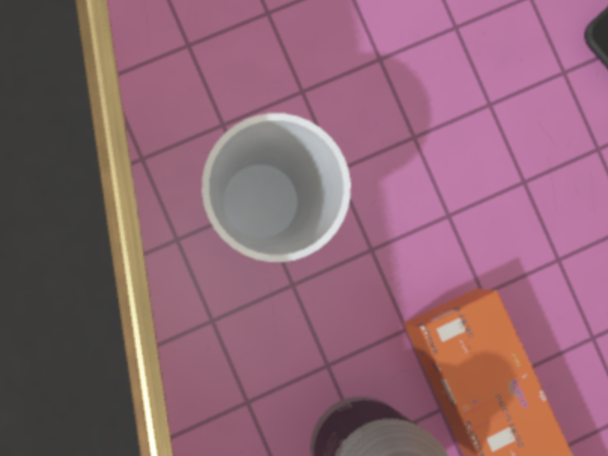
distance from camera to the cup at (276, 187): 51.5 centimetres
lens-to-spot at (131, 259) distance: 32.3 centimetres
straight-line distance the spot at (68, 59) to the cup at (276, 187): 19.4 centimetres
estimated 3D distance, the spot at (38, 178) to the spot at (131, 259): 7.2 centimetres
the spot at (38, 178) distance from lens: 37.0 centimetres
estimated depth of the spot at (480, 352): 49.0 centimetres
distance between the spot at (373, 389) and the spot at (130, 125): 19.4 centimetres
